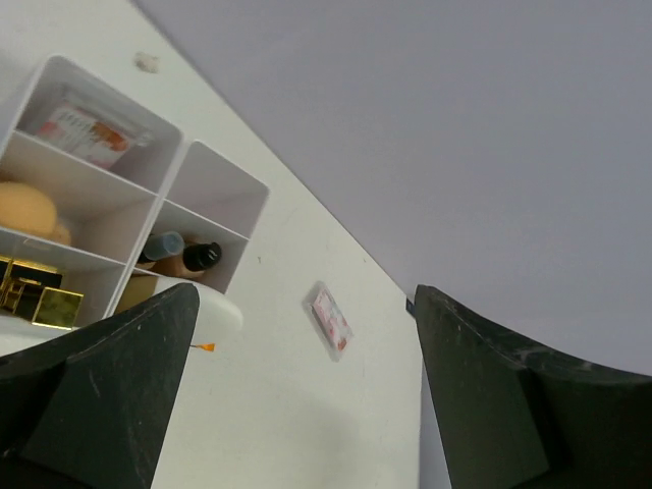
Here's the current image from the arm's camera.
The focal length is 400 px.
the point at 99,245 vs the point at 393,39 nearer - the point at 99,245
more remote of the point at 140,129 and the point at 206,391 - the point at 206,391
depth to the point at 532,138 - 50 centimetres
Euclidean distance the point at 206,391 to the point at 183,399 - 3 centimetres
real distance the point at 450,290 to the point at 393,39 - 60 centimetres
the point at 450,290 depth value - 89 centimetres
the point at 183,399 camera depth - 41 centimetres
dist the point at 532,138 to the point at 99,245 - 50 centimetres
